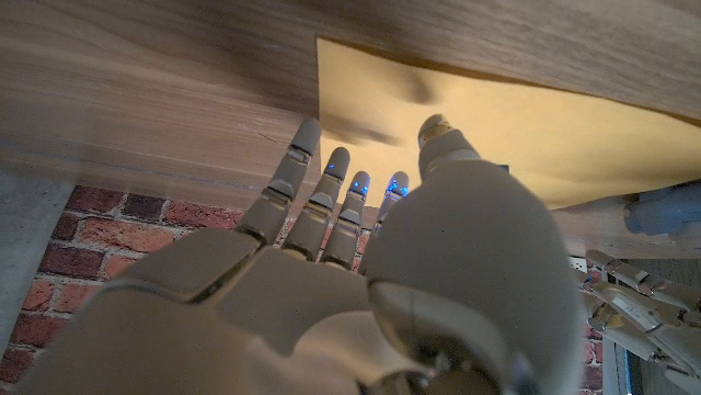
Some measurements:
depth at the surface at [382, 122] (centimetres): 17.4
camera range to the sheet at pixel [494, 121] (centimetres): 15.7
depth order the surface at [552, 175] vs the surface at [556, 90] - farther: surface at [552, 175]
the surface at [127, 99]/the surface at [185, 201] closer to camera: surface at [127, 99]
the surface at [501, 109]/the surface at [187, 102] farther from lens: surface at [187, 102]
